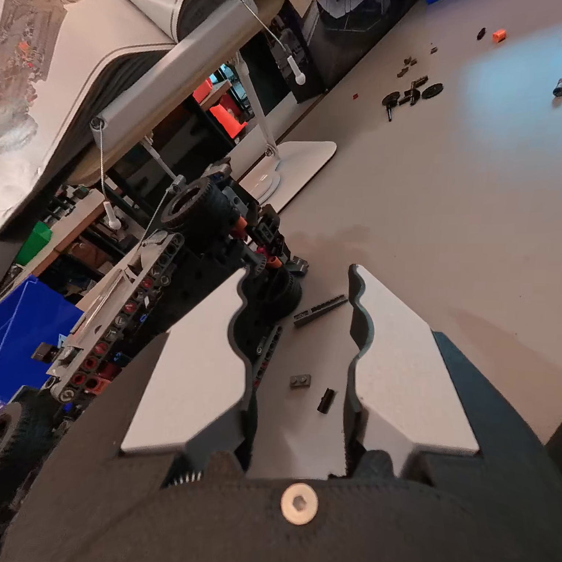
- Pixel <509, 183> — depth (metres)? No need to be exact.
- 0.21 metres
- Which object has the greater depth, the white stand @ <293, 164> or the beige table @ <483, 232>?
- the white stand
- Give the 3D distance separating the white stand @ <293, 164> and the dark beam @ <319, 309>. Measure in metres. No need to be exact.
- 0.28 metres
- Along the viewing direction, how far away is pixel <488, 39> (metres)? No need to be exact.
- 0.35 metres
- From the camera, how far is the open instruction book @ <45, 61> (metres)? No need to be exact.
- 0.29 metres
